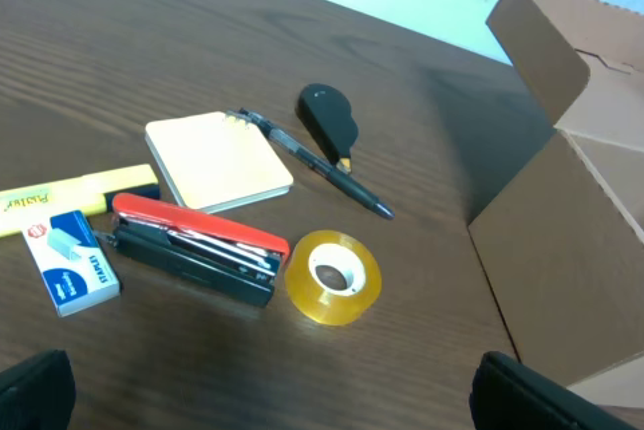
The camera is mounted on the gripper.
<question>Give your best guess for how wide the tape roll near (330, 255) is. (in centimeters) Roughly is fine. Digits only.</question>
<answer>5</answer>
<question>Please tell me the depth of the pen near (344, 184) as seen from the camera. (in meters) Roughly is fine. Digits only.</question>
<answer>0.32</answer>
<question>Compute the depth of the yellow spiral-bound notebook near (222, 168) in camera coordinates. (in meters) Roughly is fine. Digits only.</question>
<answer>0.29</answer>
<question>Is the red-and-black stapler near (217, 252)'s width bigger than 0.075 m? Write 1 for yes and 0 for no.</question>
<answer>0</answer>
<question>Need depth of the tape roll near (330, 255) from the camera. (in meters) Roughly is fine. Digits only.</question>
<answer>0.26</answer>
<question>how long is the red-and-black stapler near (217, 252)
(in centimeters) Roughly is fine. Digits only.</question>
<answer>9</answer>
